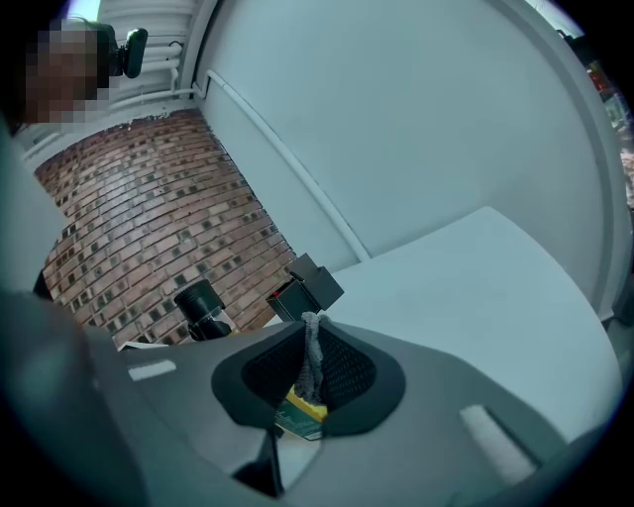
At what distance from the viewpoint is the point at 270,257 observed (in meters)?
0.770

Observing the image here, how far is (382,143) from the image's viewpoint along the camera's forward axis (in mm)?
345

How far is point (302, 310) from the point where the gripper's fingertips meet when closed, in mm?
292

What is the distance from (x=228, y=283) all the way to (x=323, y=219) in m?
0.508

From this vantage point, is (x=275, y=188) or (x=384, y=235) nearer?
(x=384, y=235)

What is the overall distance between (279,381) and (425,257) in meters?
0.349

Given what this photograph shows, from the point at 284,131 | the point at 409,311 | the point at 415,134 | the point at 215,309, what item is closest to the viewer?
the point at 215,309

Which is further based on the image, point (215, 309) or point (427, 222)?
point (427, 222)

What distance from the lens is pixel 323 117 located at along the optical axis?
1.301 ft

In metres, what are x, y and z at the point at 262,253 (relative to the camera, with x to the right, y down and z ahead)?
(-0.280, 0.028, 0.748)

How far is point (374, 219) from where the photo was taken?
477 millimetres

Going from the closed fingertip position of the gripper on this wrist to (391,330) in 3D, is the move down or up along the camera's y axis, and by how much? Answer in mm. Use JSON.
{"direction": "down", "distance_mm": 68}

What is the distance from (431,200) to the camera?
1.118 feet

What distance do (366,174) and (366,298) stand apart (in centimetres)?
36.1

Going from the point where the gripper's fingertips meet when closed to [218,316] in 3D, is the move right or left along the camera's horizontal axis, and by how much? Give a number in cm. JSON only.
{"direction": "left", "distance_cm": 7.3}

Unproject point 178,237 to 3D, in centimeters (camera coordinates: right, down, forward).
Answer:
(-61.7, -5.1, 53.0)

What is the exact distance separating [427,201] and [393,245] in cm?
17.9

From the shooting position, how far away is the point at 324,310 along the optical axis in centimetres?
38.3

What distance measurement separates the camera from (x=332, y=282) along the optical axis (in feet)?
1.349

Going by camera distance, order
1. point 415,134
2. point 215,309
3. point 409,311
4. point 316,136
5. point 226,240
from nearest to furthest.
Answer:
point 215,309, point 409,311, point 415,134, point 316,136, point 226,240

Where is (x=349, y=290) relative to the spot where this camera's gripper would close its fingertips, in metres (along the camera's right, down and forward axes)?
(0.101, 0.066, 0.301)

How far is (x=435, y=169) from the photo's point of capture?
29.8cm

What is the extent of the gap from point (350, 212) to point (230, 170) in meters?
0.790

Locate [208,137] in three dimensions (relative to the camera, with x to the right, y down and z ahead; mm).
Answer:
(-752, -781, 761)

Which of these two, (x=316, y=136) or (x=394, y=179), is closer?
(x=394, y=179)

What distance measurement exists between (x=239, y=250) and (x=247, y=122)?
65.7cm

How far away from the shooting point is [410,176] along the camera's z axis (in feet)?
1.138
